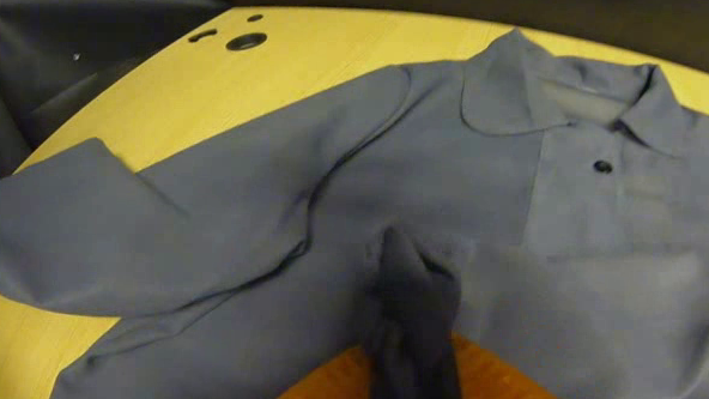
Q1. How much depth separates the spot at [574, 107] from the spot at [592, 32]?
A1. Roughly 80 mm farther from the camera.

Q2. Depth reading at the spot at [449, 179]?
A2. I'd estimate 248 mm.

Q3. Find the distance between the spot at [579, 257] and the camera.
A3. The spot at [579, 257] sits about 189 mm away.

